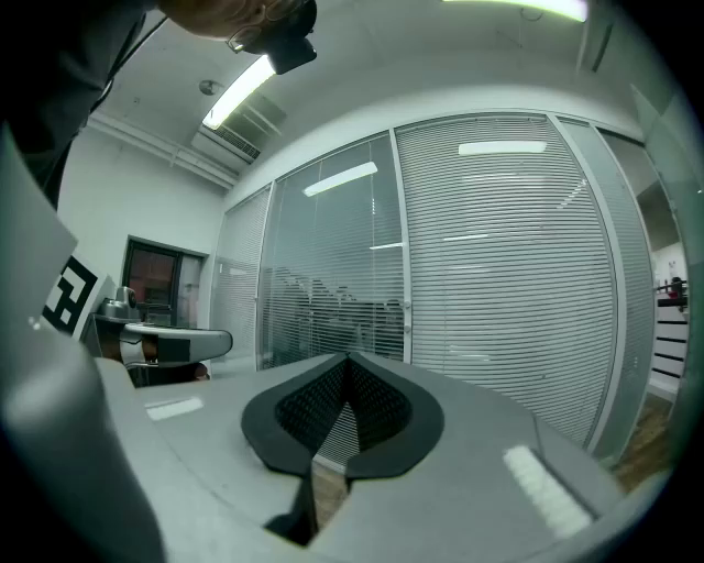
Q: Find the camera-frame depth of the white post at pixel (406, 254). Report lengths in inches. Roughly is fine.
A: 27 inches
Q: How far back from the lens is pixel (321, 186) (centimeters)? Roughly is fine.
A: 100 centimeters
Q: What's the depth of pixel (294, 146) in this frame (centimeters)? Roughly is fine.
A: 122 centimeters
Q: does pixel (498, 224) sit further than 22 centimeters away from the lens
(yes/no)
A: yes
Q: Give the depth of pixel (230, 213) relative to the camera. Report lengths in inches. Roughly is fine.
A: 64 inches
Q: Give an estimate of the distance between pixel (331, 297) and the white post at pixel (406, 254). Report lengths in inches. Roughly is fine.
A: 17 inches
